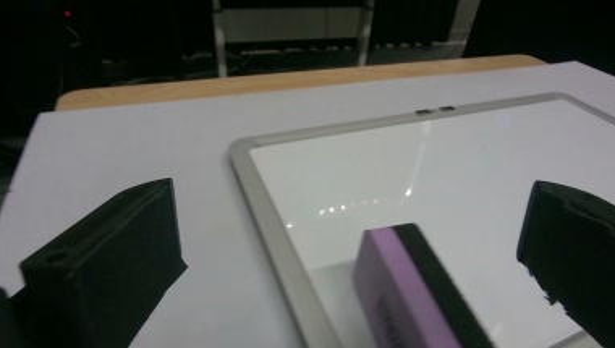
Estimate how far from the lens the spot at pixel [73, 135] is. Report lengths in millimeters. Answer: Close to 332 mm.
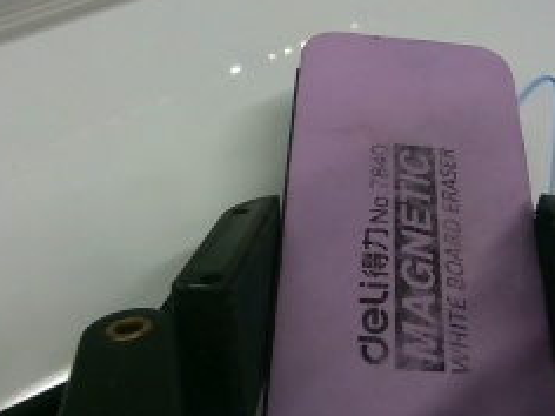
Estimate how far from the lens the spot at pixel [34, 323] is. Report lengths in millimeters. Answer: Close to 122 mm.
